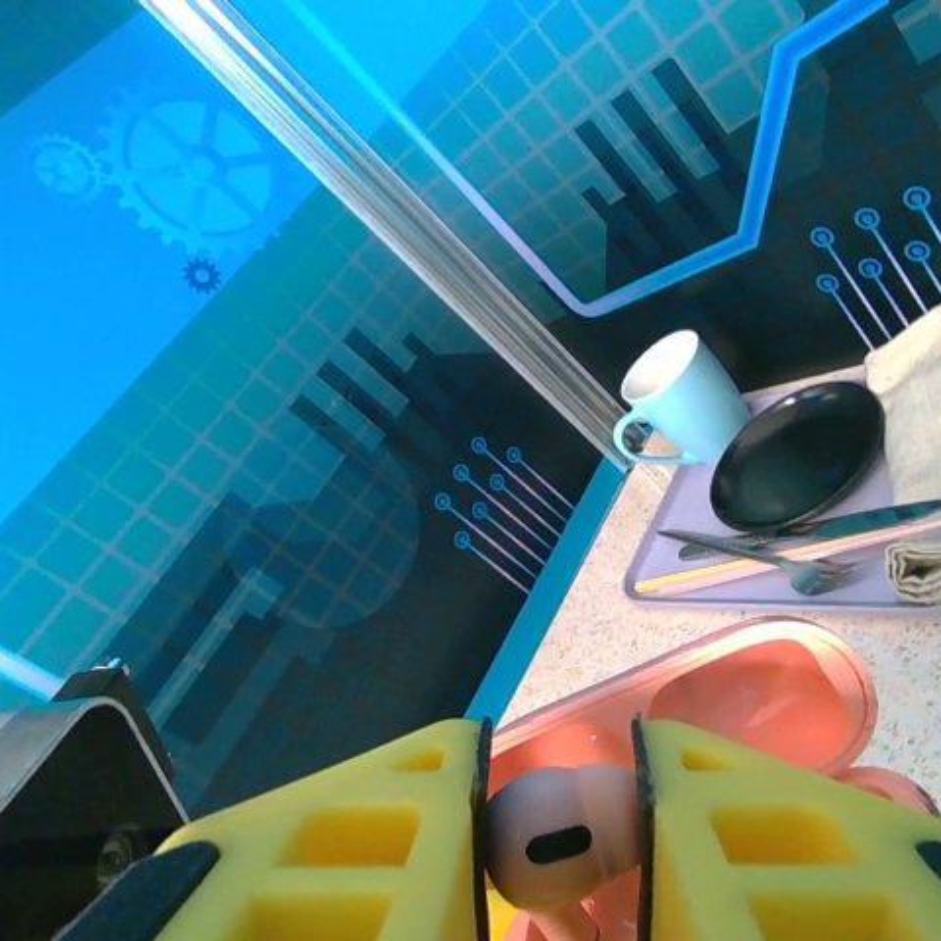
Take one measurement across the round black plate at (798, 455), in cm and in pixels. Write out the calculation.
Physical span ≈ 14.8 cm
Edges: (713, 510), (879, 406)
Span in the image = sqrt((879 - 713)^2 + (510 - 406)^2) = 196 px
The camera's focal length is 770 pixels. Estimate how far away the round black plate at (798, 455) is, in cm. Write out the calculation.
Depth = focal length * physical span / span in the image = 770 * 14.8 / 196 = 58.1 cm
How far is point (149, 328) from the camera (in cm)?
62.7
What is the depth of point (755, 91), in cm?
51.3
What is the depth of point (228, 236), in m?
0.67
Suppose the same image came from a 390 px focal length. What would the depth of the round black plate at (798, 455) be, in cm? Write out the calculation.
Depth = focal length * physical span / span in the image = 390 * 14.8 / 196 = 29.4 cm
